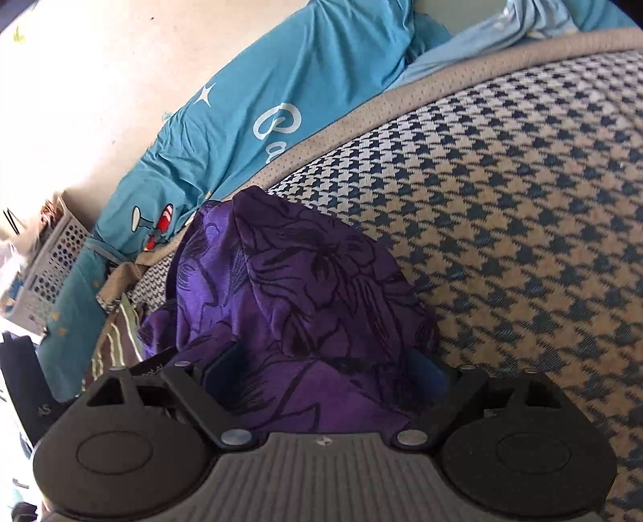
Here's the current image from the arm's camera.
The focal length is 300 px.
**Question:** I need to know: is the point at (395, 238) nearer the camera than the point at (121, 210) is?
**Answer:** yes

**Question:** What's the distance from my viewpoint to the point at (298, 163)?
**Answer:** approximately 14.6 inches

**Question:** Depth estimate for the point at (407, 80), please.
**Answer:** approximately 11.0 inches

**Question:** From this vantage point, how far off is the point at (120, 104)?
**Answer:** approximately 16.6 inches

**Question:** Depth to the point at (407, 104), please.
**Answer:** approximately 11.2 inches

